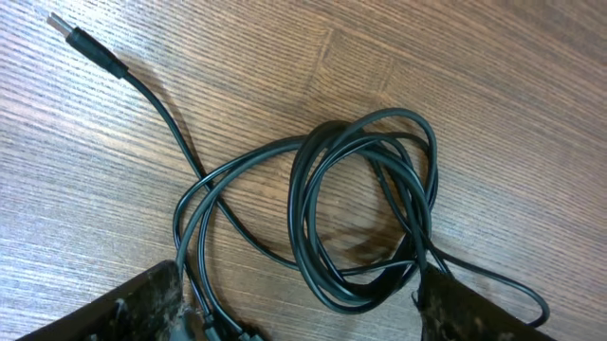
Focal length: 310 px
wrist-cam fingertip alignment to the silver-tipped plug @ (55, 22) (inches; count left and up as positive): (4, 3)
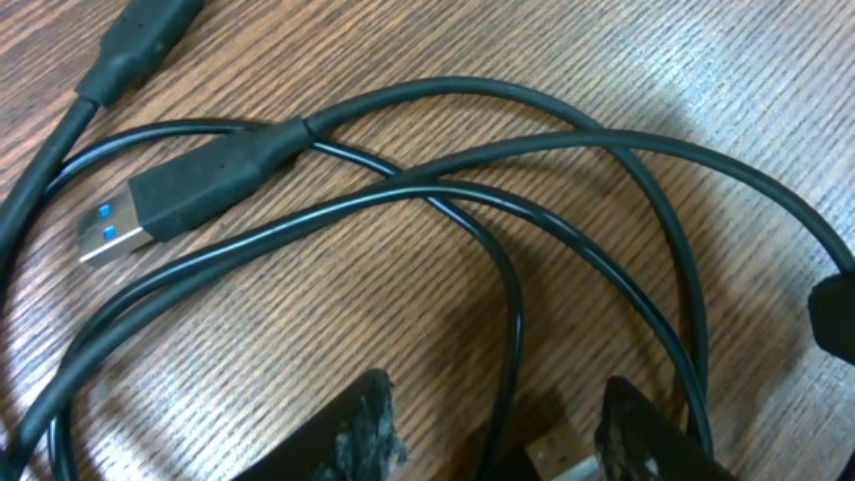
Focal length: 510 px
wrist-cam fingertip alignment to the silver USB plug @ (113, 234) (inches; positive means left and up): (3, 1)
